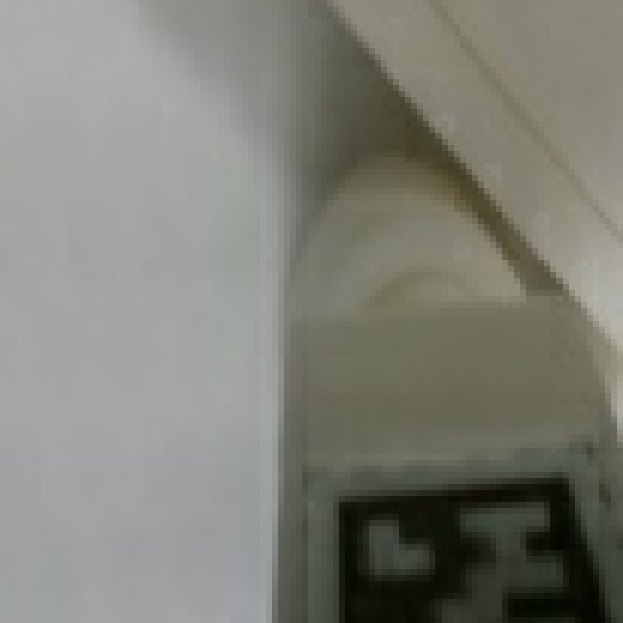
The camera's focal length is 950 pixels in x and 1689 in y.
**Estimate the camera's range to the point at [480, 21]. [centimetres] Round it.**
11

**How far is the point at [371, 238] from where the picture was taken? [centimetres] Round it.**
12

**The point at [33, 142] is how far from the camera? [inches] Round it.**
5

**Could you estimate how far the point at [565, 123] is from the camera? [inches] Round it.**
4

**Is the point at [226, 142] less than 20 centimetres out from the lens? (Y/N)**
Y

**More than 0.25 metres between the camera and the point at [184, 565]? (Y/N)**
N

